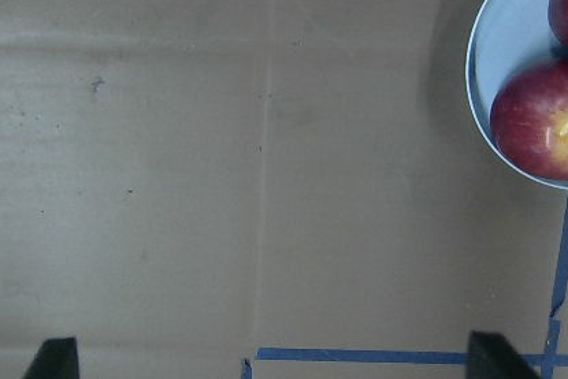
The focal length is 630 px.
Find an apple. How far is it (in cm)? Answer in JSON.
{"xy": [561, 115], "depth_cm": 38.8}
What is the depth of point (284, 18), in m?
0.445
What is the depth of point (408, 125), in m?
0.460
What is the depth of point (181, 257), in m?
0.478
